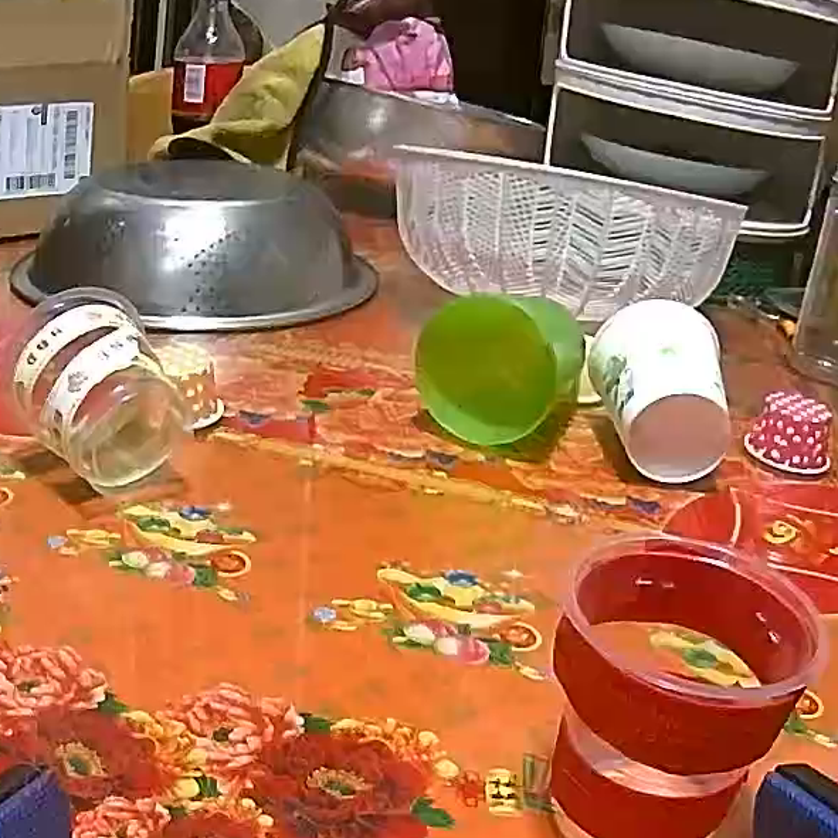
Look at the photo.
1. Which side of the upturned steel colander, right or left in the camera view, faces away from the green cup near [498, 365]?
Left.
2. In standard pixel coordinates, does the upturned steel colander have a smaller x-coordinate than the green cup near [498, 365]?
Yes.
